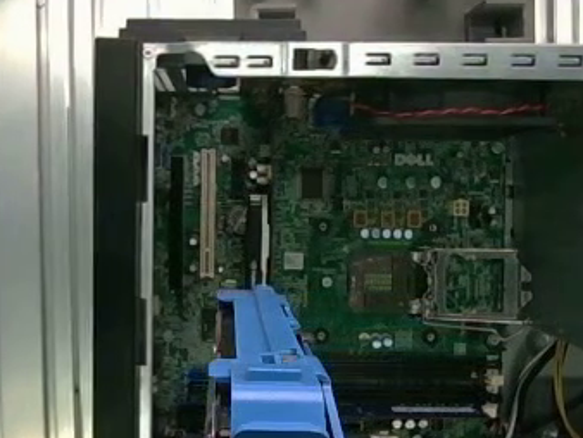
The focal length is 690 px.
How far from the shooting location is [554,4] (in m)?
0.500

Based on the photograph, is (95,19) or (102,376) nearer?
(102,376)

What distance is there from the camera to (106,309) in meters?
0.306

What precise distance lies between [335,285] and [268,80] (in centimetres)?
19.0

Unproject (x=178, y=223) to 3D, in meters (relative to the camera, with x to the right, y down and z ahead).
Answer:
(-0.077, 0.003, 0.459)

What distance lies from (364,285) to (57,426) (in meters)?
0.240

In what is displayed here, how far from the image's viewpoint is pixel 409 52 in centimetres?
31.4

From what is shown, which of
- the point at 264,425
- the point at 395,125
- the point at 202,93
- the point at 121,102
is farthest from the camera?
the point at 202,93

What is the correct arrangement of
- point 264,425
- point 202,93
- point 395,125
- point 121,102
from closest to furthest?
point 264,425, point 121,102, point 395,125, point 202,93

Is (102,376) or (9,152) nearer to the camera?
(102,376)

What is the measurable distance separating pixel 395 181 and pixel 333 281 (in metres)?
0.080

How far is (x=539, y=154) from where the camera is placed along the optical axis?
452 mm

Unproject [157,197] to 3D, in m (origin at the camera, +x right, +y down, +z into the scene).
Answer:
(-0.091, -0.015, 0.458)

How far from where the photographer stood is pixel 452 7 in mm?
486

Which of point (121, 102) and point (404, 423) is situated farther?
point (404, 423)

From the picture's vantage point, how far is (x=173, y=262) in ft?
1.508

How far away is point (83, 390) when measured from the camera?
18.91 inches

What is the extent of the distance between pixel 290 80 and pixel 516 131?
0.135 metres

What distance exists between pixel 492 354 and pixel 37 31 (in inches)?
15.31

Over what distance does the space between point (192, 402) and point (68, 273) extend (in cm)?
12.6

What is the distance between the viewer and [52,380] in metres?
0.480

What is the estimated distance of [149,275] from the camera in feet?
1.028

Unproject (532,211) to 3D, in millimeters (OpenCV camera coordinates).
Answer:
(155, -5, 460)
